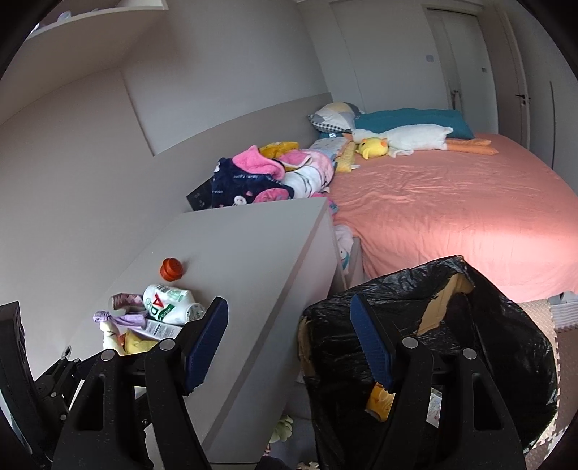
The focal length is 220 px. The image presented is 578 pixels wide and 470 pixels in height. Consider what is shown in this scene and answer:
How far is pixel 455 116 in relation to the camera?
1.231m

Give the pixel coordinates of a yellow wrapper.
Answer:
[379,401]

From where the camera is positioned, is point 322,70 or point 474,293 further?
point 322,70

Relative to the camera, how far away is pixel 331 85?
2236 mm

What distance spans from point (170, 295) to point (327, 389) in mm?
324

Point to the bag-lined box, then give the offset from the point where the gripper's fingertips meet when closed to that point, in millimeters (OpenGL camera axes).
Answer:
[452,325], offset (369, -152, -250)

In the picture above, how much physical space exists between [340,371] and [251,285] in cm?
26.1

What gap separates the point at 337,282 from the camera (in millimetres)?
555

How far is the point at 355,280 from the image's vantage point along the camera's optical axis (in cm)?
75.6

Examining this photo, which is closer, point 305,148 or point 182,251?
point 182,251

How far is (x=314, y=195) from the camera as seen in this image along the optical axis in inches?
34.56

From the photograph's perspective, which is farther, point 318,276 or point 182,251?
point 182,251

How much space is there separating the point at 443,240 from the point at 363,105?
239.1 cm

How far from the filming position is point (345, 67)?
201.6 centimetres

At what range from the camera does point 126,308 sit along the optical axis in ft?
0.888

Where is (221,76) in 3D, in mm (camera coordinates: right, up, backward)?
(-312, 764, -768)

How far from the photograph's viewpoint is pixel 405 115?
1388mm

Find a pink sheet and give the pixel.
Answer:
(452, 210)

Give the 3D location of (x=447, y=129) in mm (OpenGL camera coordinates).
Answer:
(1082, 784, -1087)

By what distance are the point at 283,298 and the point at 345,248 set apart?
47.6 centimetres
